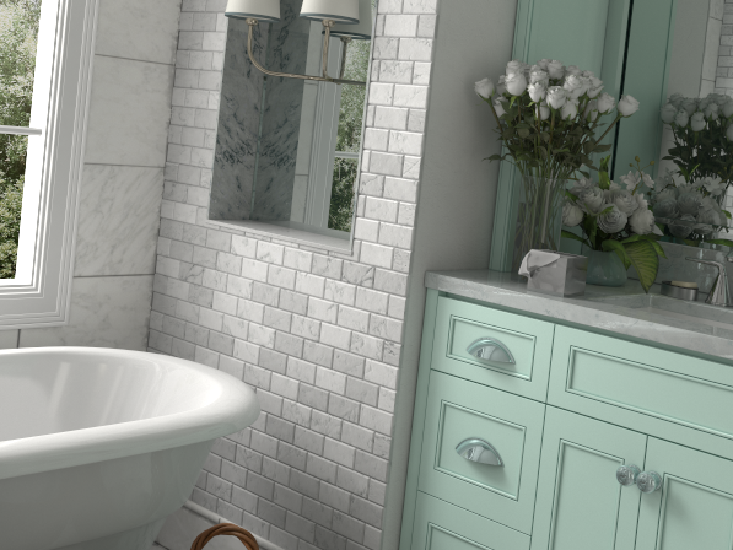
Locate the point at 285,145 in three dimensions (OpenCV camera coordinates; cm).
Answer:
(-28, -44, 372)

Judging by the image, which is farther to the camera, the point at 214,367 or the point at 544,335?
the point at 214,367

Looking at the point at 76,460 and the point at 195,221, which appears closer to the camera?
the point at 76,460

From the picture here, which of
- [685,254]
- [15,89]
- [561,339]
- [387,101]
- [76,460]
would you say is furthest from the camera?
[15,89]

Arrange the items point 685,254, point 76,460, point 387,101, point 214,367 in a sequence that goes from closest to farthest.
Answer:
point 76,460 → point 387,101 → point 685,254 → point 214,367

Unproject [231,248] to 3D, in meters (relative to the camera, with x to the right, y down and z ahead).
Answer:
(-0.45, -0.09, 3.64)

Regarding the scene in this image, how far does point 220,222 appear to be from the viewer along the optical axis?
3672 mm

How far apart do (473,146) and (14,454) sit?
1.53m

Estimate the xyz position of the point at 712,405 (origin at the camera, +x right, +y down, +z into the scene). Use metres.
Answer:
(0.81, 0.30, 2.55)

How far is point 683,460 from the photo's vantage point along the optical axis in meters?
2.60

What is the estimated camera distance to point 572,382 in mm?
2819

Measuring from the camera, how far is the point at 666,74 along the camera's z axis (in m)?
3.37

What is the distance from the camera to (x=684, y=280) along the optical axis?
11.0ft

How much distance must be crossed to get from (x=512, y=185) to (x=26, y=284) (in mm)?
1612

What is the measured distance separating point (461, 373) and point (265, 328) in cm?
75

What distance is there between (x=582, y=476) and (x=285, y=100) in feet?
5.42

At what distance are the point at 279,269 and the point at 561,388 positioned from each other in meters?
1.05

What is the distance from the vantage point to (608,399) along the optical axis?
9.00ft

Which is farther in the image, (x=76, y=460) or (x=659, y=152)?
(x=659, y=152)

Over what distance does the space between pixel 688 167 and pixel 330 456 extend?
1404 millimetres

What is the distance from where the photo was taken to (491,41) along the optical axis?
10.4ft

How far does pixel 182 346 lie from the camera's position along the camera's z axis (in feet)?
12.6

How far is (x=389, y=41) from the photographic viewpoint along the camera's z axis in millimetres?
3115
